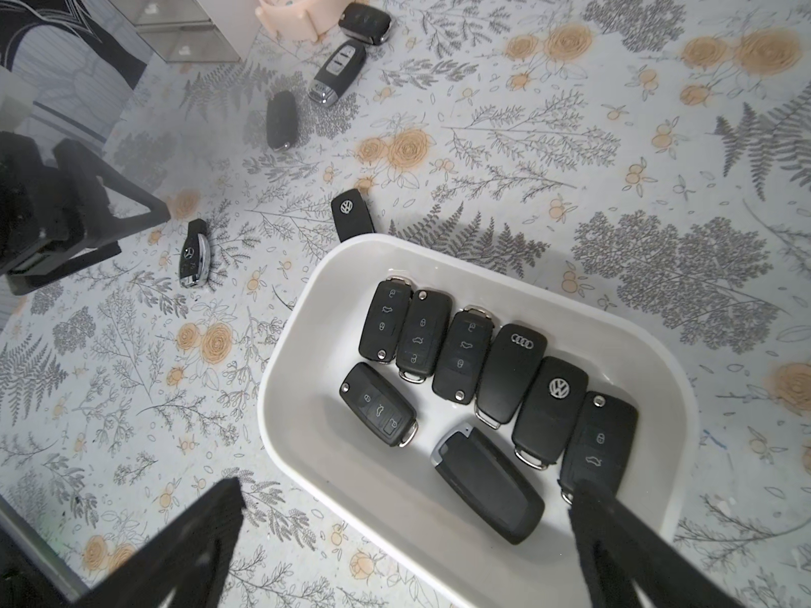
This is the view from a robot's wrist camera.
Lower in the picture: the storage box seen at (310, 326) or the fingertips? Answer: the fingertips
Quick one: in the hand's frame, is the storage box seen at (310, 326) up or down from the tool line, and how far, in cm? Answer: 4.7 centimetres down
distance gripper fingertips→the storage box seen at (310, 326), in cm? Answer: 19.3 centimetres
